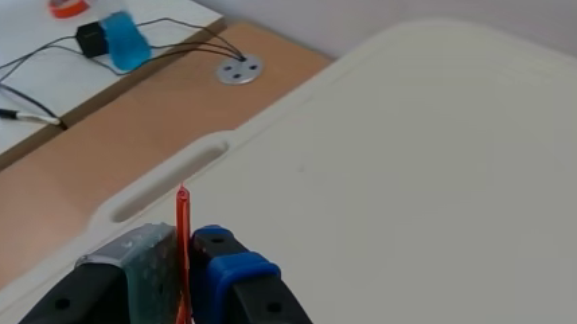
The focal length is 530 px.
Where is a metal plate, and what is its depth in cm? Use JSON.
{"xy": [234, 71], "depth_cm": 84.2}
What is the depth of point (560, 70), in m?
0.368
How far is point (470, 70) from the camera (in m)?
0.391
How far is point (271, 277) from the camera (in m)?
0.103
